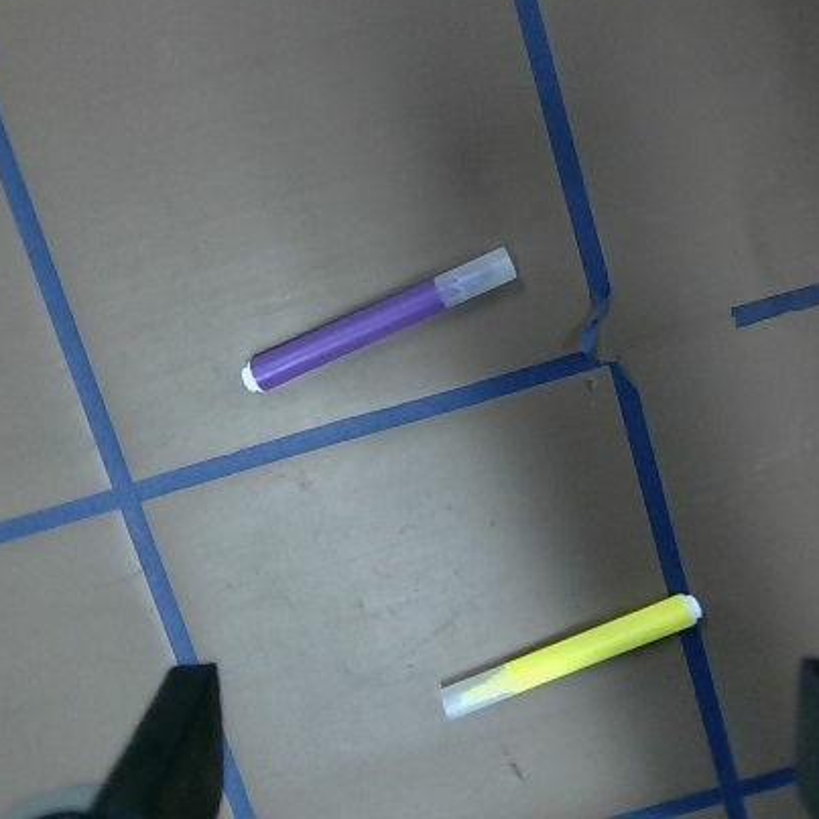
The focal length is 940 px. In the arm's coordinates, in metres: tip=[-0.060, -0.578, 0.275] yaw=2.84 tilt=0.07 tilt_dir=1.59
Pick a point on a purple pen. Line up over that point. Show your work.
Purple pen: at (283, 362)
Where the gripper would land: (453, 356)
Gap right in the image ≈ -0.077 m
Gap up in the image ≈ -0.001 m
Image right, in the arm's axes = (cos(yaw), sin(yaw)) = (cos(2.84), sin(2.84)) = (-0.955, 0.297)
Image up, in the arm's axes = (-sin(yaw), cos(yaw)) = (-0.297, -0.955)
Move = gap right × image right + gap up × image up = -0.077 × (-0.955, 0.297) + (-0.001) × (-0.297, -0.955) = (0.074, -0.022) m
Goal = tip + move = (-0.060, -0.578) + (0.074, -0.022) = (0.014, -0.600) m
Length of the move = √(0.074² + (-0.022)²) = 0.077 m
Already lined up (within 0.02 m)? 0.077 ≥ 0.02, so no
